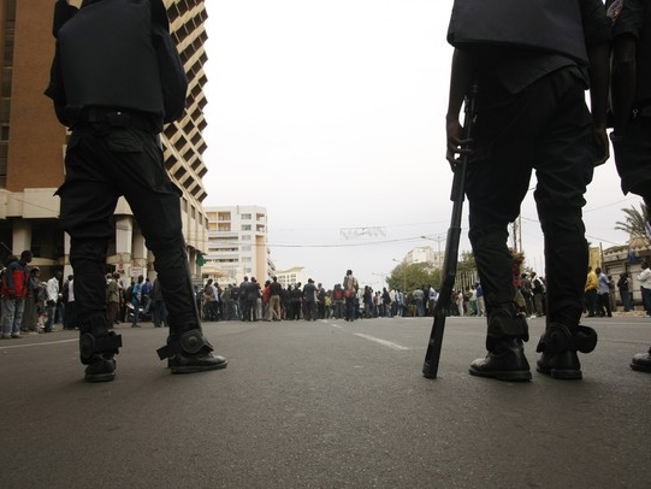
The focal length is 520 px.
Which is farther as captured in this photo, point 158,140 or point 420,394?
point 158,140

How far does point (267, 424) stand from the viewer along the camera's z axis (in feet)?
5.56

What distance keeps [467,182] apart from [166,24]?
2.07 metres

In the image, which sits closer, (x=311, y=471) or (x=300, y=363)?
(x=311, y=471)

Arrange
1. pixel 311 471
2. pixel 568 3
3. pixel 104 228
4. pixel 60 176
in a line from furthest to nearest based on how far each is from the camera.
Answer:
pixel 60 176 > pixel 104 228 > pixel 568 3 > pixel 311 471

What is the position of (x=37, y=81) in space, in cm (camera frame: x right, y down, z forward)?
(-2078, -1179, 3805)

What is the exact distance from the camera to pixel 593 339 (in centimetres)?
246

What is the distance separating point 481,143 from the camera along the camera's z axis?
2777 mm

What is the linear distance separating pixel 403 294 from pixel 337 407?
35880 mm

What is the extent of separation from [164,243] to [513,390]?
6.87ft

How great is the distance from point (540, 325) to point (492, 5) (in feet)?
31.9

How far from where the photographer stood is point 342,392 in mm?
2222

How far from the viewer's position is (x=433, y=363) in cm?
251

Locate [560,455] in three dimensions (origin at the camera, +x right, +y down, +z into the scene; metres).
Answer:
(0.58, 0.53, 1.28)

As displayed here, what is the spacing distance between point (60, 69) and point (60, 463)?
2.52 m

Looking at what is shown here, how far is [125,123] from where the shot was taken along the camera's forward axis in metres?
2.93

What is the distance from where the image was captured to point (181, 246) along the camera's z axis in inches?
127

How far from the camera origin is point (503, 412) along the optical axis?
1753 millimetres

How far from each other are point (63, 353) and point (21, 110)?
1562 inches

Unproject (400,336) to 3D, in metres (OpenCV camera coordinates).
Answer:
(0.92, 1.14, 6.41)

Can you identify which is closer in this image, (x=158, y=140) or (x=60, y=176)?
(x=158, y=140)

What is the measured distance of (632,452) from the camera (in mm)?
1295

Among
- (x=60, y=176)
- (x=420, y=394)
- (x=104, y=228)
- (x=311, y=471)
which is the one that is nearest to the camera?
(x=311, y=471)
